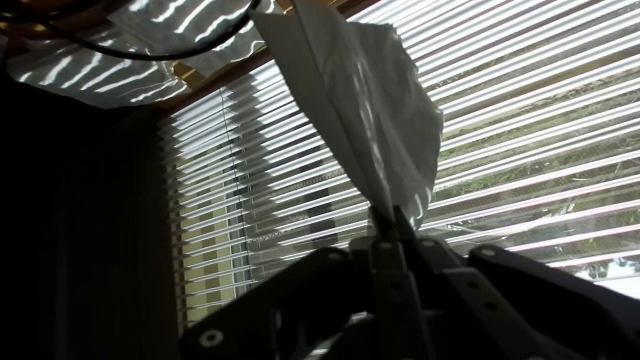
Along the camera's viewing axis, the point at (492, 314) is 86 millimeters out.
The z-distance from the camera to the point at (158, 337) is 657 millimeters.
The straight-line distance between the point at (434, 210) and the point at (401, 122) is 302 millimeters.
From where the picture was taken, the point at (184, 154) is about 652 millimeters away.
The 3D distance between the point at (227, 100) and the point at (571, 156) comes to 487 millimeters.
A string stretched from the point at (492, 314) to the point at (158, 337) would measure 706 millimeters.
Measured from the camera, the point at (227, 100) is 611 millimeters away.
